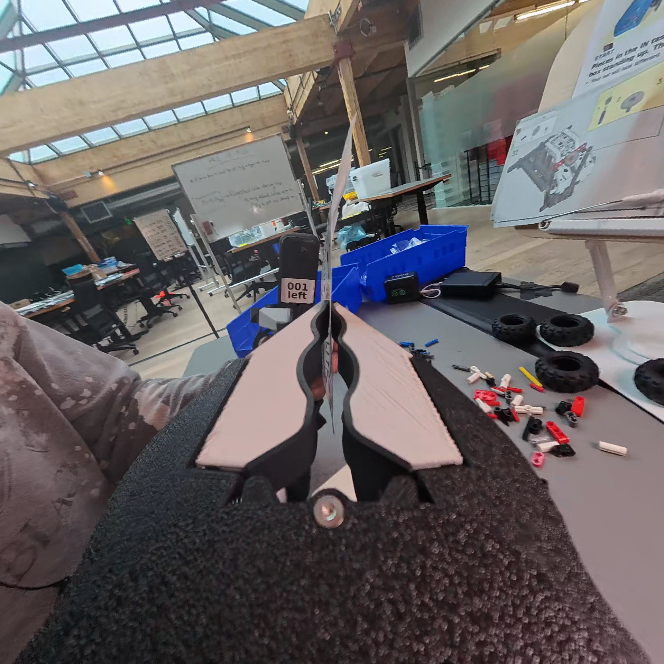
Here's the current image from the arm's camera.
Find the distance between the spot at pixel <128, 85> and the camera.
(a) 2.3 m (b) 4.1 m (c) 7.3 m
-> b
Camera distance of the spot at pixel <494, 5>?
(a) 3.5 m (b) 6.8 m (c) 0.9 m (d) 1.8 m
-> a
From this vantage point, how far off is the spot at pixel <20, 70>?
(a) 2.5 m (b) 8.3 m (c) 1.4 m (d) 4.6 m
-> d
Can you tell me which is farther away, the spot at pixel <316, 456> or the spot at pixel <628, 612>?
(a) the spot at pixel <628, 612> (b) the spot at pixel <316, 456>
-> b
